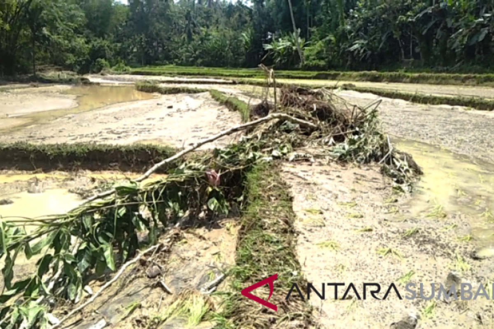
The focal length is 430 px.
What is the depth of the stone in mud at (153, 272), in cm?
385.2
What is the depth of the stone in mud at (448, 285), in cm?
315.6
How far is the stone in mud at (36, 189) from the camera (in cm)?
699.6
